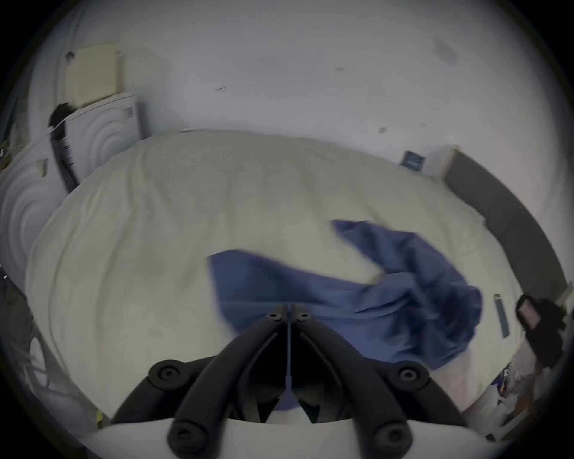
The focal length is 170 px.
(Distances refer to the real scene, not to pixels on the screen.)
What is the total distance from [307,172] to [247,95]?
2.292ft

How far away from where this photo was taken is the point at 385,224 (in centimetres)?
36.7

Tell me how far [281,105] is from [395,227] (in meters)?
0.865

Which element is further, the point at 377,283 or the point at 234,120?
the point at 234,120

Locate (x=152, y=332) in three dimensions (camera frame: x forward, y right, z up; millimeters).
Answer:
(149, -177, -135)

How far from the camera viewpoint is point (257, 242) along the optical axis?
0.280 meters

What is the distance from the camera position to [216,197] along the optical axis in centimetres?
34.9

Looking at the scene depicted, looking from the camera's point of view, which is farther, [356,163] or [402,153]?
[402,153]

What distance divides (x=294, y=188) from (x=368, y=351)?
372 mm

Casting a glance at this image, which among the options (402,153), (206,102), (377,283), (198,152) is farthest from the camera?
(402,153)

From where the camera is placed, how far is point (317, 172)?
51.4 cm

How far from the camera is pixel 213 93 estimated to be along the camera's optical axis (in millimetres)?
732

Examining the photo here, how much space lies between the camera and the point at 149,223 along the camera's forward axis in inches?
10.62

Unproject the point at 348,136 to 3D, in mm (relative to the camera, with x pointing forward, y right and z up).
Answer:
(879, 365, 559)

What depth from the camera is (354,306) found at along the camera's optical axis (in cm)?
21.0

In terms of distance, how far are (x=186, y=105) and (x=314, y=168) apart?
38.01 inches

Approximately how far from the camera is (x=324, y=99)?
0.745 m

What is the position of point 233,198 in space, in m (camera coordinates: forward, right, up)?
(0.354, -0.118, 0.069)

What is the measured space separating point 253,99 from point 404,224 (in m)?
0.961

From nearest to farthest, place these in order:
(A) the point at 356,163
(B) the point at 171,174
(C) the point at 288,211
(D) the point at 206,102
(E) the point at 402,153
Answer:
(C) the point at 288,211 → (B) the point at 171,174 → (A) the point at 356,163 → (D) the point at 206,102 → (E) the point at 402,153

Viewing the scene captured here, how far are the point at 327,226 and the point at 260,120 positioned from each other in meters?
0.850

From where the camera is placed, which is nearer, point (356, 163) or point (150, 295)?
point (150, 295)

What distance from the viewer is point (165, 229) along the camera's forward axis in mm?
267
